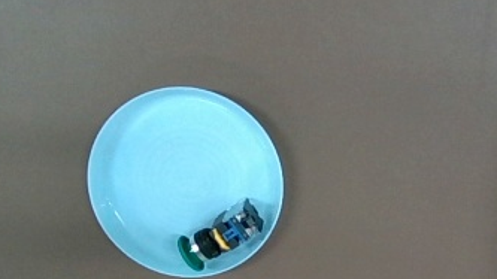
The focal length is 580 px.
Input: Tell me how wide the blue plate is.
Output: 18.4 centimeters
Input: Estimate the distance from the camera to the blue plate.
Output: 55.3 centimeters
